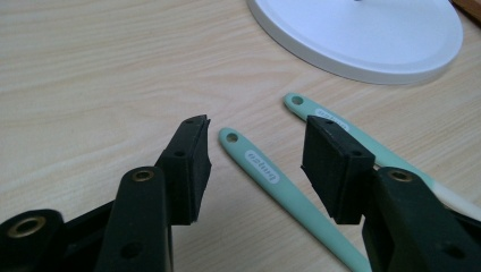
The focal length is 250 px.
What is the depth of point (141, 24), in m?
0.195
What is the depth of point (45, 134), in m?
0.140
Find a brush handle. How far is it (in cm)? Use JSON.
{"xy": [246, 154], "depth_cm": 14.2}
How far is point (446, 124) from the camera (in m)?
0.184
